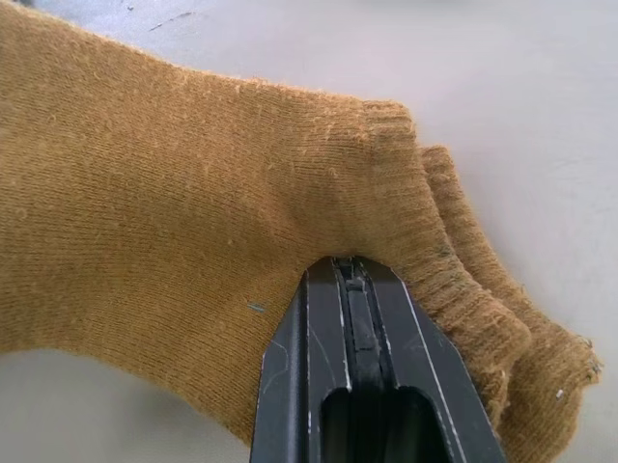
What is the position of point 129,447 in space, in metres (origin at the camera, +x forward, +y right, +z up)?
(0.086, -0.040, -0.049)

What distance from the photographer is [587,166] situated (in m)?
0.12

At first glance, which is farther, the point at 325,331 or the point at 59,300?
the point at 59,300

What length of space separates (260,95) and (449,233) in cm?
6.0

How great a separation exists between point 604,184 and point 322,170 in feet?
0.29

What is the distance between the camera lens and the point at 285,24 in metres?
0.15

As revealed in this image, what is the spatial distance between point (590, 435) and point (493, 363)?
0.103 ft

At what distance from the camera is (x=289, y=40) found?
151 millimetres

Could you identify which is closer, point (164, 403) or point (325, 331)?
point (325, 331)

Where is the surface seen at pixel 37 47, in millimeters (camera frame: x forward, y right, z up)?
(95, -68, 47)

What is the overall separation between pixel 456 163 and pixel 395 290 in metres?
0.06

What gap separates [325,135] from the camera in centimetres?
9.1

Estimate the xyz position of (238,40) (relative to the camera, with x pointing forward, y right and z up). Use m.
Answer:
(0.152, -0.026, 0.077)

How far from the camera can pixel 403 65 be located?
140 millimetres

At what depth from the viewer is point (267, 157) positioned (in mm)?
93

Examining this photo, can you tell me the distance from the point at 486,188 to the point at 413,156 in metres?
0.04

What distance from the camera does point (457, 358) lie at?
0.06 metres

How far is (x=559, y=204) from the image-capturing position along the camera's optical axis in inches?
4.35

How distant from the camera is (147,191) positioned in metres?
0.09

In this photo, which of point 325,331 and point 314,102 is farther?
point 314,102

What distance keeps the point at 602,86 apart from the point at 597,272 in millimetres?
74
